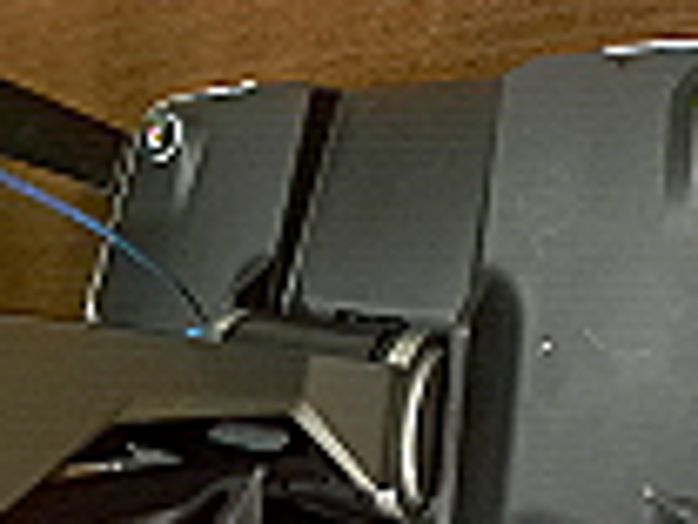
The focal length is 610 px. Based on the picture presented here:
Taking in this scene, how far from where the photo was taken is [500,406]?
0.425m

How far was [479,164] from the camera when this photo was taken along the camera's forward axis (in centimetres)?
52.9

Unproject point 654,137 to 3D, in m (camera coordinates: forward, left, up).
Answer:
(0.431, -0.221, 0.090)

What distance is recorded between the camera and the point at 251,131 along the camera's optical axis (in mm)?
615

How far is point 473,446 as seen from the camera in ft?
1.374

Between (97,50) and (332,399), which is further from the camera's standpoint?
(97,50)

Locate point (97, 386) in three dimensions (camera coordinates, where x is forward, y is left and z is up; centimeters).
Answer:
(20.2, 8.2, -4.1)

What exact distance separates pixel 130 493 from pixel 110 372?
6.2cm

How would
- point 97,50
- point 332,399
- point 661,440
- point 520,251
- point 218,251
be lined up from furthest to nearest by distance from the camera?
1. point 97,50
2. point 218,251
3. point 520,251
4. point 661,440
5. point 332,399

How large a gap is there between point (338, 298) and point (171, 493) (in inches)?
12.05

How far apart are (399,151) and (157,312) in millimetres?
286

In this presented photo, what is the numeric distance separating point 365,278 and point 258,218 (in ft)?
0.398

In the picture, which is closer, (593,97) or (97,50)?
(593,97)

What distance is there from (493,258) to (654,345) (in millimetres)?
124

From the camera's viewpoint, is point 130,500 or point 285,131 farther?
point 285,131

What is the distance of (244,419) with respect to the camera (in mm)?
319

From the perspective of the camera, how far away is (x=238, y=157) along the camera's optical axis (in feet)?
2.013

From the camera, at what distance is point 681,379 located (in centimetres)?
39.2

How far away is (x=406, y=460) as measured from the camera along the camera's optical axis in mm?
376

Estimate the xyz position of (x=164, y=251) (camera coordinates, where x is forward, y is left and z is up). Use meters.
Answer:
(0.624, 0.188, 0.011)

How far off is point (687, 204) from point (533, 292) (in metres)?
0.120

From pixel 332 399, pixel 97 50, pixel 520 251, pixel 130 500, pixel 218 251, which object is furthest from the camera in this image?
pixel 97 50

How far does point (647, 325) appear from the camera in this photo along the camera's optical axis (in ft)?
1.336
